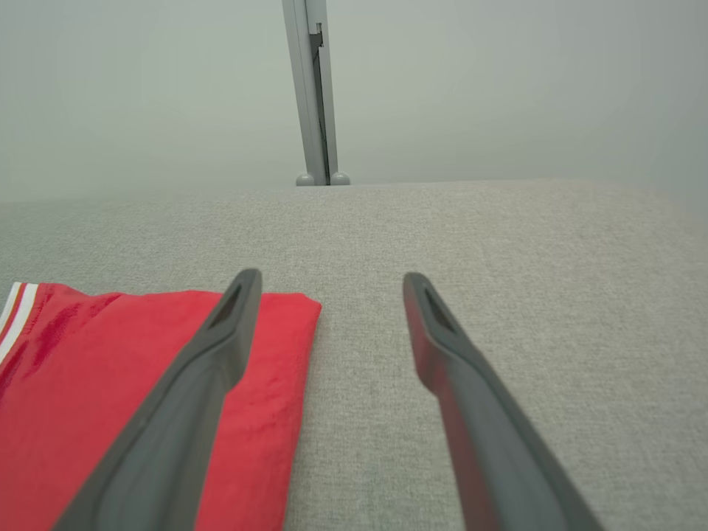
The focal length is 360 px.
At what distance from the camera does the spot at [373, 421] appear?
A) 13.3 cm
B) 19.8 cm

B)

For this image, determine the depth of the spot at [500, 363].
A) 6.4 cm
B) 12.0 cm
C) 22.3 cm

C)

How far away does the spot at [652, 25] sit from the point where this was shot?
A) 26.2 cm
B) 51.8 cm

B)

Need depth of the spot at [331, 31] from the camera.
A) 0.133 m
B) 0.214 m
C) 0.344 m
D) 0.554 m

D)

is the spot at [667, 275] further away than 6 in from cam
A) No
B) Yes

B)

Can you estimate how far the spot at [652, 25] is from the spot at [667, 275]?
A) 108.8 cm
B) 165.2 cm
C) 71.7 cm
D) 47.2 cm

D)

